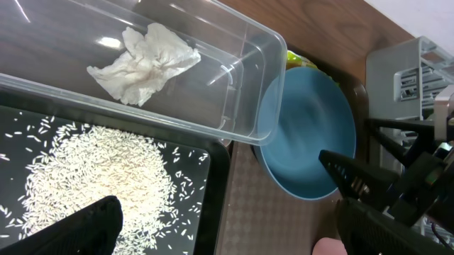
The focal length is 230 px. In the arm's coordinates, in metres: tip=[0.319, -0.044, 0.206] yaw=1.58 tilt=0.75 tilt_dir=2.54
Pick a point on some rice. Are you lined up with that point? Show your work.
Rice: at (103, 162)
Going straight down, the gripper lands at: (145, 174)
Gap right in the picture ≈ -0.047 m
Gap up in the picture ≈ 0.014 m
Picture right, in the arm's axes = (cos(yaw), sin(yaw)) = (cos(1.58), sin(1.58)) = (-0.009, 1.000)
Picture up, in the arm's axes = (-sin(yaw), cos(yaw)) = (-1.000, -0.009)
Move = gap right × picture right + gap up × picture up = -0.047 × (-0.009, 1.000) + 0.014 × (-1.000, -0.009) = (-0.014, -0.047) m
New position = tip + move = (0.319, -0.044) + (-0.014, -0.047) = (0.305, -0.091) m
Distance to move = √((-0.014)² + (-0.047)²) = 0.049 m
Lined up (within 0.02 m)? 0.049 ≥ 0.02, so no
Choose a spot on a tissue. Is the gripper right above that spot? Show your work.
Tissue: at (158, 57)
Going straight down, the gripper lands at: (145, 174)
Gap right in the picture ≈ 0.002 m
Gap up in the picture ≈ 0.139 m
Picture right, in the arm's axes = (cos(yaw), sin(yaw)) = (cos(1.58), sin(1.58)) = (-0.009, 1.000)
Picture up, in the arm's axes = (-sin(yaw), cos(yaw)) = (-1.000, -0.009)
Move = gap right × picture right + gap up × picture up = 0.002 × (-0.009, 1.000) + 0.139 × (-1.000, -0.009) = (-0.139, 0.001) m
New position = tip + move = (0.319, -0.044) + (-0.139, 0.001) = (0.180, -0.043) m
Distance to move = √((-0.139)² + 0.001²) = 0.139 m
Lined up (within 0.02 m)? 0.139 ≥ 0.02, so no
